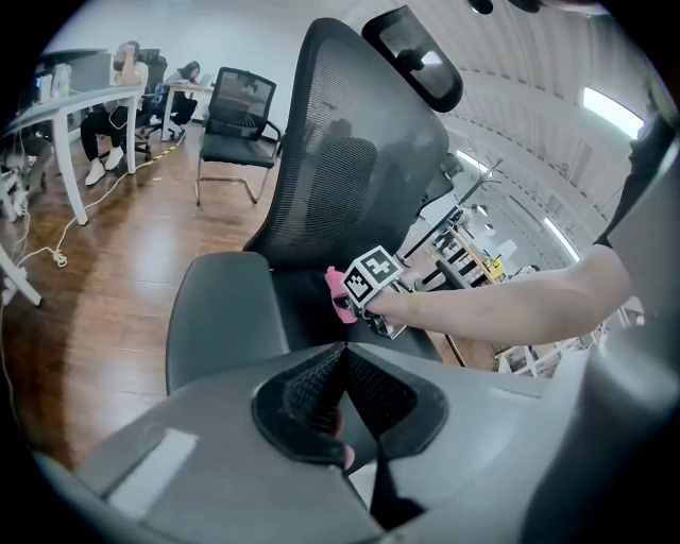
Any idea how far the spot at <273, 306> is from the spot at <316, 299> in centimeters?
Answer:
26.9 cm
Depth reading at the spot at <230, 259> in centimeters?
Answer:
12.2 cm
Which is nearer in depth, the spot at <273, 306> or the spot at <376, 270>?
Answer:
the spot at <273, 306>
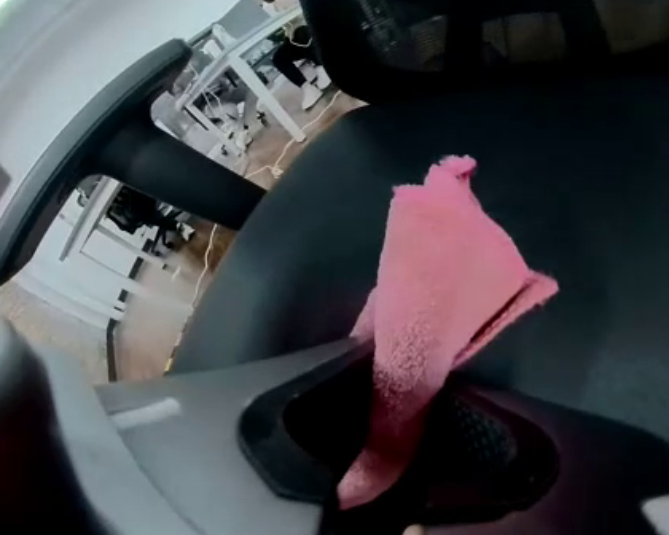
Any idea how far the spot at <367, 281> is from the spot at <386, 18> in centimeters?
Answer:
24.5 cm
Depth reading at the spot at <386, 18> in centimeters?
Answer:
15.4 cm
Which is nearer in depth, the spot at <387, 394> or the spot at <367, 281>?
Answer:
the spot at <387, 394>
